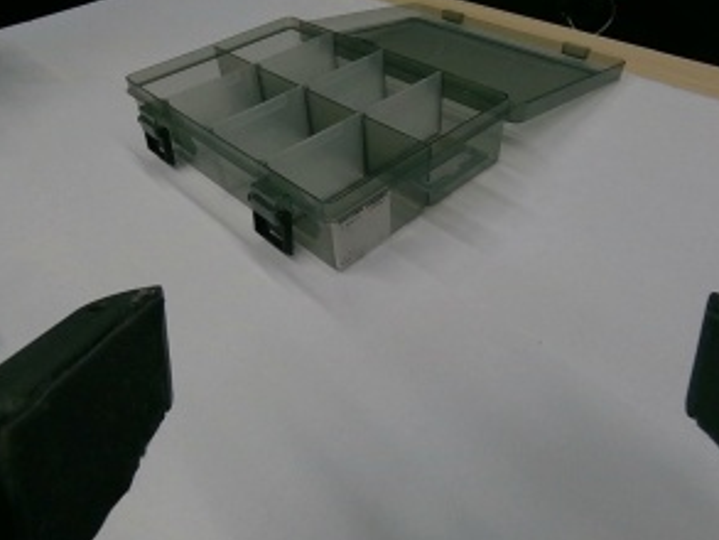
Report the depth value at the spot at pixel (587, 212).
26.9 cm
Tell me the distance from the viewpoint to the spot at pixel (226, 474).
18.7 cm
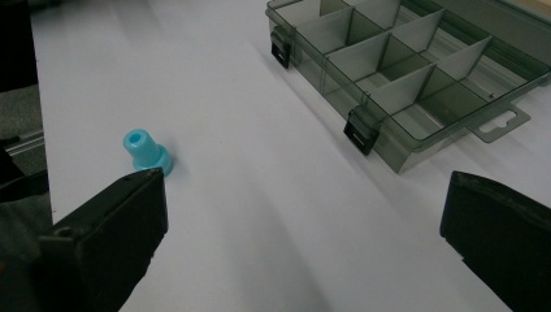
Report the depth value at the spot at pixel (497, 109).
18.6 cm
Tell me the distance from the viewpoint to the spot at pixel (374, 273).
16.6 cm
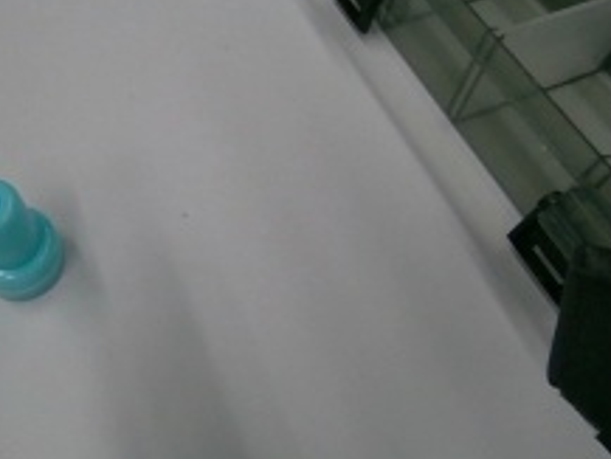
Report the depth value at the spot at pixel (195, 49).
22.8 cm
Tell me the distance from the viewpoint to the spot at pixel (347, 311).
18.7 cm
